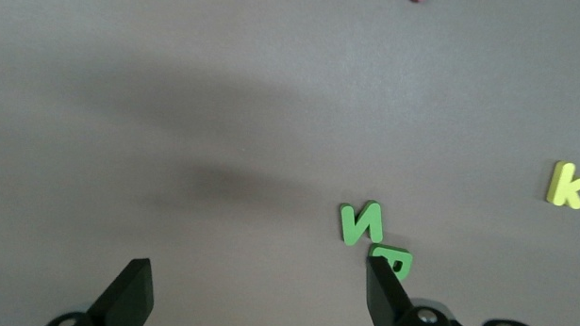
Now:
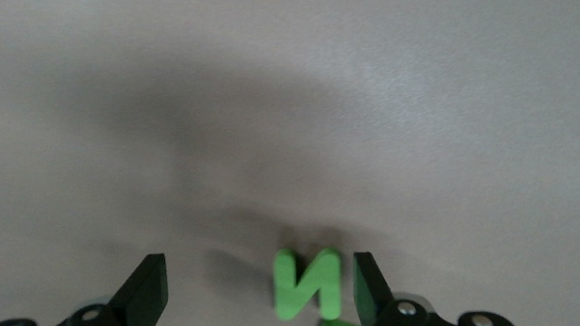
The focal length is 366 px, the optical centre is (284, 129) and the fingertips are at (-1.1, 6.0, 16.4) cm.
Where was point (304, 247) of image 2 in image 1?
[357, 201]
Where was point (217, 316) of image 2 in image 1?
[306, 246]
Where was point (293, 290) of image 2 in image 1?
[354, 227]
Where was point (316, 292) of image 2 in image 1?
[367, 227]
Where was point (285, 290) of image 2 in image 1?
[348, 227]
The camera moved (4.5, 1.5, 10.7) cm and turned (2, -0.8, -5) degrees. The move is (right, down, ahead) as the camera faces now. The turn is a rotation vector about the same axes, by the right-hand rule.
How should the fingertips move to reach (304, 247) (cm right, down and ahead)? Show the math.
In image 1: (357, 201)
Lens distortion: small
Without the rotation = (357, 201) rotated by (-2, 0.8, 5) degrees = (356, 221)
Shift in x = 356 - 304 = 52 px
Pixels from centre = 356 - 284 = 72 px
Depth = (focal length * move right - pixels from centre * move ahead) / shift = (366 * 4.5 - 72 * 10.7) / 52 = (1647 - 770.4) / 52 = 876.6 / 52 = 16.9 cm
Right of the camera = (x - centre x) * depth / focal length = (304 - 284) * 16.9 / 366 = 0.9 cm
Down from the camera = (y - centre y) * depth / focal length = (247 - 129) * 16.9 / 366 = 5.4 cm
Offset = (right, down, depth) - fingertips = (0.9, 5.4, 16.9) - (-1.1, 6.0, 16.4) = (2.0, -0.6, 0.5) cm
Between the fingers? maybe
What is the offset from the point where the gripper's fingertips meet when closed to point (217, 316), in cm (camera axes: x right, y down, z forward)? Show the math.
In image 1: (306, 246)
Lens distortion: small
Without the rotation = (306, 246) rotated by (-2, 0.8, 5) degrees = (300, 262)
Shift in x = 300 - 217 = 83 px
Pixels from centre = 300 - 284 = 16 px
Depth = (focal length * move right - pixels from centre * move ahead) / shift = (366 * 4.5 - 16 * 10.7) / 83 = (1647 - 171.2) / 83 = 1475.8 / 83 = 17.8 cm
Right of the camera = (x - centre x) * depth / focal length = (217 - 284) * 17.8 / 366 = -3.3 cm
Down from the camera = (y - centre y) * depth / focal length = (316 - 129) * 17.8 / 366 = 9.1 cm
Offset = (right, down, depth) - fingertips = (-3.3, 9.1, 17.8) - (-1.1, 6.0, 16.4) = (-2.2, 3.1, 1.4) cm
Between the fingers? no
